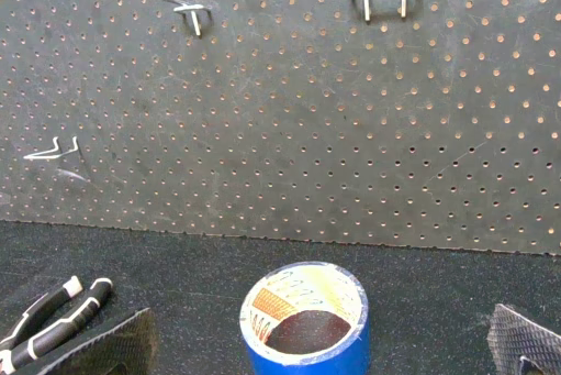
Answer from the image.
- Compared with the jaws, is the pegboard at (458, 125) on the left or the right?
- It's right for the pegboard at (458, 125).
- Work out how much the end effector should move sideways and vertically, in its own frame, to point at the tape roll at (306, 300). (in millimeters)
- It's 17 millimeters left and 143 millimeters down in the gripper's frame.
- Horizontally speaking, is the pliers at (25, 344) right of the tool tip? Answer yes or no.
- no
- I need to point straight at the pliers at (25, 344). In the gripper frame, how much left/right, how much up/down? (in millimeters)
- To line the gripper up with the pliers at (25, 344) in its own frame, it should move 250 millimeters left and 172 millimeters down.
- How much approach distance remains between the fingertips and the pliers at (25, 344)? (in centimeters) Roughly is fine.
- Something like 13 centimeters.
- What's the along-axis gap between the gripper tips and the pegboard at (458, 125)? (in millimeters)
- Something like 237 millimeters.
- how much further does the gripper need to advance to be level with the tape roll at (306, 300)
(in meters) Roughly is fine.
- Roughly 0.15 meters ahead of the tips.
